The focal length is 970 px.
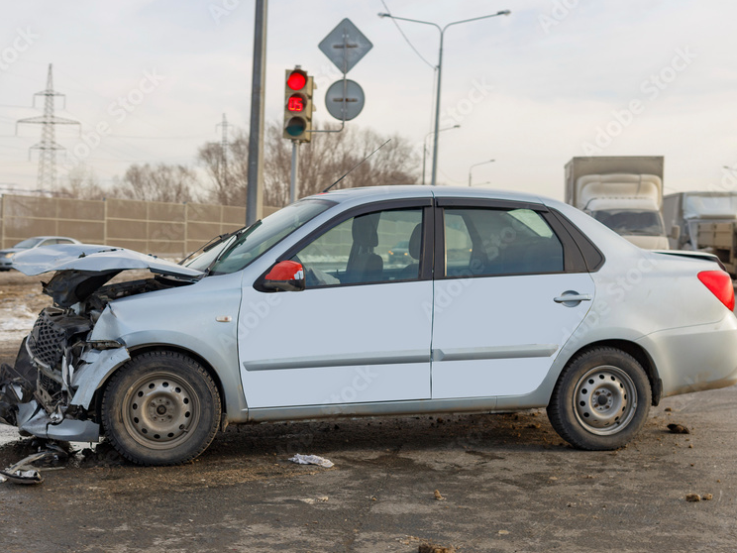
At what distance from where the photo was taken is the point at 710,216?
33026 millimetres

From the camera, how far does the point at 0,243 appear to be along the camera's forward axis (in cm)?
3452

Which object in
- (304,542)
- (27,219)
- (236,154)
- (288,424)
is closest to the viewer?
(304,542)

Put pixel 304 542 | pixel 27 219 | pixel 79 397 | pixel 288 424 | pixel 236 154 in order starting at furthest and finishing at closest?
pixel 236 154
pixel 27 219
pixel 288 424
pixel 79 397
pixel 304 542

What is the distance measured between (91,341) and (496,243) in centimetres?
249

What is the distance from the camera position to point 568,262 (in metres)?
6.05

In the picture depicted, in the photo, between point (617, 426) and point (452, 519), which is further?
point (617, 426)

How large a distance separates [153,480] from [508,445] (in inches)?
92.1

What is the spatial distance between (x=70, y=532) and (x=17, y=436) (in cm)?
212

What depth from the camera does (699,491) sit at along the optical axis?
205 inches

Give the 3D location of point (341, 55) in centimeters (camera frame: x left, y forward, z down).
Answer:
(35, 1233, -281)

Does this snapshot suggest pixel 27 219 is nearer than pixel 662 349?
No

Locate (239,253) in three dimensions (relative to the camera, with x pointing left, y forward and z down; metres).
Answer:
(0.80, 5.98, -0.14)

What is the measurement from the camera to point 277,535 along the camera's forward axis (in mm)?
4322

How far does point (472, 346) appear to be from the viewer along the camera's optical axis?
19.0ft

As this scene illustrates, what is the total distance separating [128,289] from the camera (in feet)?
18.9

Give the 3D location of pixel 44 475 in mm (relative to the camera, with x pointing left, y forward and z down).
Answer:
(1794, 5318, 1098)

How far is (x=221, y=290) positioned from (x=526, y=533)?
2197mm

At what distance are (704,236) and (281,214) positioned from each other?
24.8 meters

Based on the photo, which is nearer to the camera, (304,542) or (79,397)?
(304,542)

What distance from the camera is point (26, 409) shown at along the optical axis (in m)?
5.69

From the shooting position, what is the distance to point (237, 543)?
13.8 ft

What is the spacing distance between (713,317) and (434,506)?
2.61m
